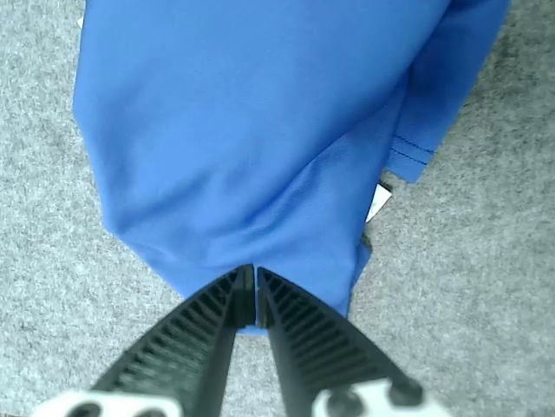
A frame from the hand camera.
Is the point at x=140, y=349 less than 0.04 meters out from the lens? No.
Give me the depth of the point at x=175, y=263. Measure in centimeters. 23.7 centimeters or so.
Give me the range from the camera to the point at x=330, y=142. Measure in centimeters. Depth: 19.2 centimeters.
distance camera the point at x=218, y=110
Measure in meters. Roughly 0.184 meters from the viewpoint.
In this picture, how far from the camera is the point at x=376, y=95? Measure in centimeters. About 18.0 centimeters.
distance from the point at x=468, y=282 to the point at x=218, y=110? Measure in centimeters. Somewhere around 16.9 centimeters.
